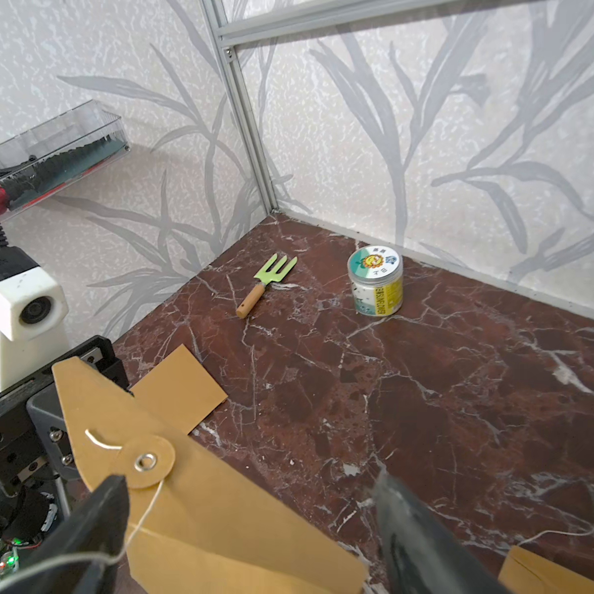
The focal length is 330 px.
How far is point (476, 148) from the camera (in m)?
0.490
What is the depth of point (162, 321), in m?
0.760
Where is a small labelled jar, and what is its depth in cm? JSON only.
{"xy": [375, 267], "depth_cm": 53.6}
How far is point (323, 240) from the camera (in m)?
0.766
